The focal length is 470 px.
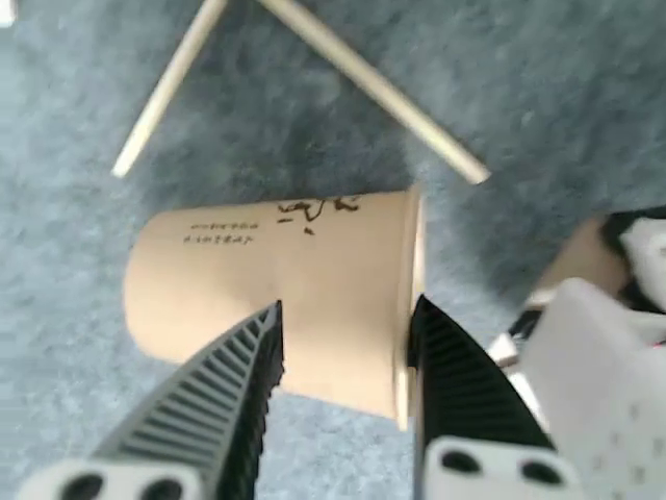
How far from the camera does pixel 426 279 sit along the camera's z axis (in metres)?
0.191

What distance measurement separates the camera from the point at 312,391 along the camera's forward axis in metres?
0.139

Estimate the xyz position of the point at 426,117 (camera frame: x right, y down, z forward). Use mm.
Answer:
(34, -48, 168)

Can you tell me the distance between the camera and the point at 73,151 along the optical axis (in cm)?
18.5

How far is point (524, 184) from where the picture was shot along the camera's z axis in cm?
17.4

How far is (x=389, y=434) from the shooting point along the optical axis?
22.4 centimetres

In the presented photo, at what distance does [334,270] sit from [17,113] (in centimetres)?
14.5

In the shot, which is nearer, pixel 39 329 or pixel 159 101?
pixel 159 101

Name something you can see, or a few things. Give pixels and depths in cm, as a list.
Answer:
- paper cup (272,282): 13.7 cm
- grey carpet (519,82): 16.1 cm

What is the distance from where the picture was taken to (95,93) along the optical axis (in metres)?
0.176

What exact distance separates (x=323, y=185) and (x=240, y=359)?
0.092 m

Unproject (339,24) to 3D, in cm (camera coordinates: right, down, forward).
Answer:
(0.3, -7.7, 16.0)

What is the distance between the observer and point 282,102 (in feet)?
0.561

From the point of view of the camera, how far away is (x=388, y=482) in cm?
23.3

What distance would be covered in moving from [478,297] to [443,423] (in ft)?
0.375

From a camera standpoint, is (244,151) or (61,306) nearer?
(244,151)

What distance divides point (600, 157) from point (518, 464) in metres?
0.133
